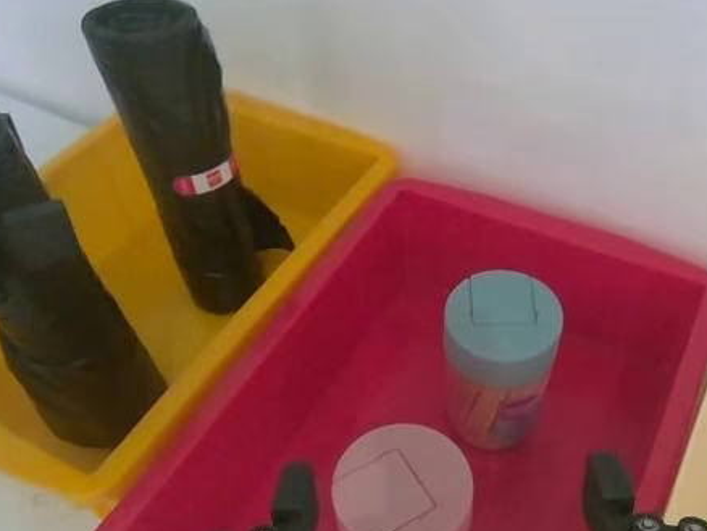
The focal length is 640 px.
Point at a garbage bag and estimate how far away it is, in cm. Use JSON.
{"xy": [150, 44], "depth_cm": 24.9}
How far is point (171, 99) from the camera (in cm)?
26.5
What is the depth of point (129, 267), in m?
0.395
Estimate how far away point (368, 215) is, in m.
0.326
